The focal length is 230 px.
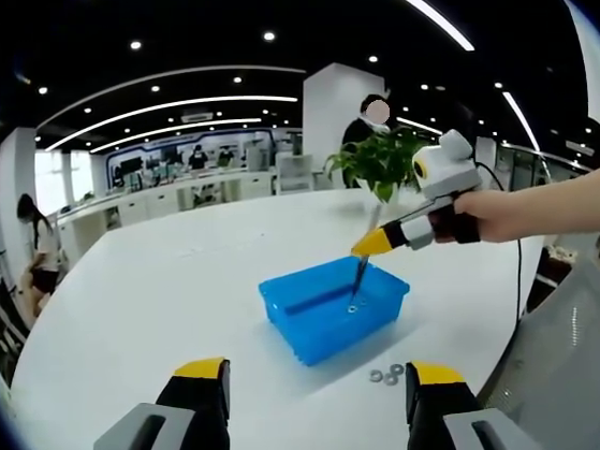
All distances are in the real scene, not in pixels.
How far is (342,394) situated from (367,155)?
2.344 feet

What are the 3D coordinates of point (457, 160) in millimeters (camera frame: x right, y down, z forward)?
(179, -81, 209)

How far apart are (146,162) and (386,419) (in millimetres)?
5772

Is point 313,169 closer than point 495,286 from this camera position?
No

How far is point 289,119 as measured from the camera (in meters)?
4.85

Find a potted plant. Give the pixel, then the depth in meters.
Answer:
(378, 167), 0.714 meters

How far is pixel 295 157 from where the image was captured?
2.94 meters

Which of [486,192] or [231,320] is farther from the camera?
[231,320]

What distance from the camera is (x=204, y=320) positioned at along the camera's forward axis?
0.951 feet

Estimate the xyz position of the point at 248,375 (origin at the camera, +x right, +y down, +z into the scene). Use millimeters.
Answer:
(-60, 160, 202)

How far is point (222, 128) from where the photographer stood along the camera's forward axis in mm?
4581

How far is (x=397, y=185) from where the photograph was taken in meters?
0.71

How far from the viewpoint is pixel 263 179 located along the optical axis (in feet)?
9.28

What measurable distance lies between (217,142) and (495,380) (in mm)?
5361

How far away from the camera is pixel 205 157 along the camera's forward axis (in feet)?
15.20

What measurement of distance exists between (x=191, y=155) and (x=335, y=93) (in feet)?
11.10

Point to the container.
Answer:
(319, 321)

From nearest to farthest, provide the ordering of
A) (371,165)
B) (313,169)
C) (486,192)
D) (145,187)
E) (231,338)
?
(486,192), (231,338), (371,165), (313,169), (145,187)

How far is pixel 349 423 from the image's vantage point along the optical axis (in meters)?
0.14
